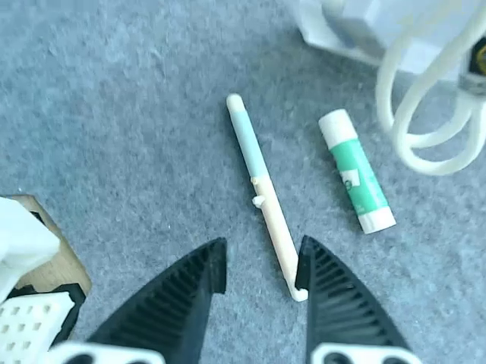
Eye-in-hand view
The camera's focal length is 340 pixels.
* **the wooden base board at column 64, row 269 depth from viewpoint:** 9 in
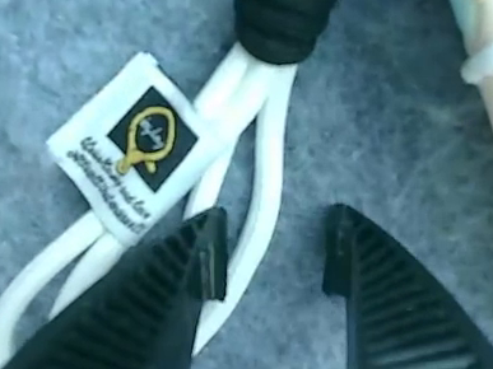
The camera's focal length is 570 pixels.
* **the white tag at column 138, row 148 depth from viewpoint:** 5 in
